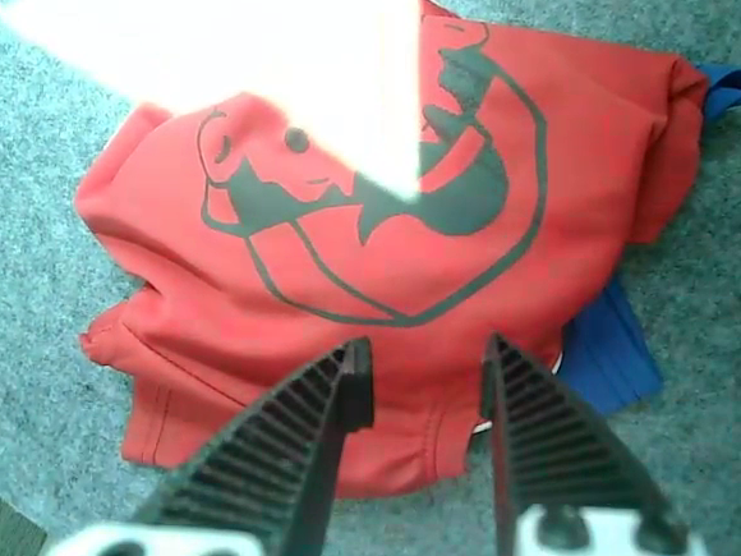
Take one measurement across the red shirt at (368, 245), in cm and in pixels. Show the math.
Physical size ~ 21.6 cm
Edge pixels: (77, 195), (602, 285)
Size in pixels = sqrt((602 - 77)**2 + (285 - 195)**2) = 533 px
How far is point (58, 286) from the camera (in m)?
0.288
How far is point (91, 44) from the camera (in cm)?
28.2
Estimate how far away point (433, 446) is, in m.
0.233
